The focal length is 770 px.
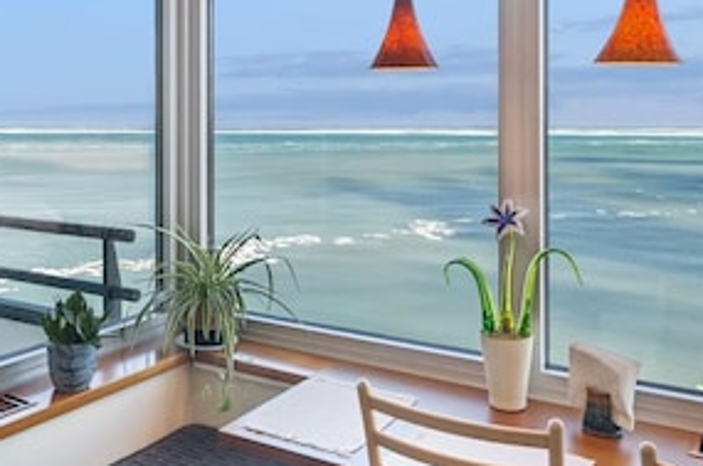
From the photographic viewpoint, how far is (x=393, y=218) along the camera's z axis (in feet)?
9.03

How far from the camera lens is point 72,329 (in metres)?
2.30

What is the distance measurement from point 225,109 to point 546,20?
4.08 ft

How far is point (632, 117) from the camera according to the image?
2365 millimetres

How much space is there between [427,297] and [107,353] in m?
1.14

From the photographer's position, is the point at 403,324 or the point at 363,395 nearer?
the point at 363,395

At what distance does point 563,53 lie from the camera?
2.41 meters

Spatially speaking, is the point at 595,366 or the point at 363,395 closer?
the point at 363,395

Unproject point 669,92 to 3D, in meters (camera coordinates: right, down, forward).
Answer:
(0.90, -0.41, 2.31)

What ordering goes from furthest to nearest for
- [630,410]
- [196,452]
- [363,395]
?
1. [196,452]
2. [630,410]
3. [363,395]

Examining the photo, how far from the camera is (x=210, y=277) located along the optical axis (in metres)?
2.66

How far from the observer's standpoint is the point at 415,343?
2652 mm

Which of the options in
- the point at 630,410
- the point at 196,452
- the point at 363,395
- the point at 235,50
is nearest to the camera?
the point at 363,395

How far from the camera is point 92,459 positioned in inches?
92.3

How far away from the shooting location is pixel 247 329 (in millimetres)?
2945

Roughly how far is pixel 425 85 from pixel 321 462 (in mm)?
1323

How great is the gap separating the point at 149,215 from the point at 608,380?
1.75 meters

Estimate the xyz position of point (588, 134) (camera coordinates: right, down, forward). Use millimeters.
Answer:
(701, -303, 2413)

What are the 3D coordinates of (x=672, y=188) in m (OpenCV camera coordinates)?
(0.92, -0.14, 2.36)

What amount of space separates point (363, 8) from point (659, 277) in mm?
1290

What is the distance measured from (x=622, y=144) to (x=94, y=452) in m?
1.85

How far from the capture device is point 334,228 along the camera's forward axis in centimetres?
285

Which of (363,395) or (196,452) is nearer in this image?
(363,395)
